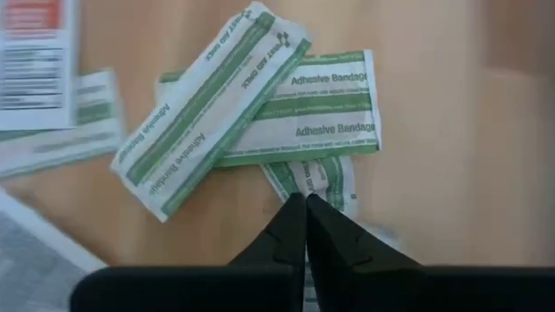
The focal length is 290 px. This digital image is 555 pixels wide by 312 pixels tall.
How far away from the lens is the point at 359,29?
133 mm

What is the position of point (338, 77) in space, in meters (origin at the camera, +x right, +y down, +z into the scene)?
(0.025, -0.033, 0.121)

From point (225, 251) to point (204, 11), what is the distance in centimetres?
10.3

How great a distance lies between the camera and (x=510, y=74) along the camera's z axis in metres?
0.135

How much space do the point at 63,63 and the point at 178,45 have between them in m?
0.048

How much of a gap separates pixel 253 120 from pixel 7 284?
10.8cm

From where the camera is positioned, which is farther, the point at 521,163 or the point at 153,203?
the point at 521,163

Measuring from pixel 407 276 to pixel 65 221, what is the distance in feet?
0.405

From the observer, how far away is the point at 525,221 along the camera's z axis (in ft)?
0.410

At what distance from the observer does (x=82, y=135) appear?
0.381 ft

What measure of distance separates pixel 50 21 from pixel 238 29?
80 mm

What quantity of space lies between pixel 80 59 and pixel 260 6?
0.079 meters

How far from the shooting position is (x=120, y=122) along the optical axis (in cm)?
11.7

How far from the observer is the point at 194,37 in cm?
12.6

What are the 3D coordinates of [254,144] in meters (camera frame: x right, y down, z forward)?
(-0.009, -0.005, 0.114)

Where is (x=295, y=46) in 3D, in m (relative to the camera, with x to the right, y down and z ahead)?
(0.007, -0.045, 0.120)

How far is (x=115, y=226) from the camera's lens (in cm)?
11.2

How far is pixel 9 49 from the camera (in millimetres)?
119

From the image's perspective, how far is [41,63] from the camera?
0.119m

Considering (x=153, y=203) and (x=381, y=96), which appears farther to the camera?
(x=381, y=96)
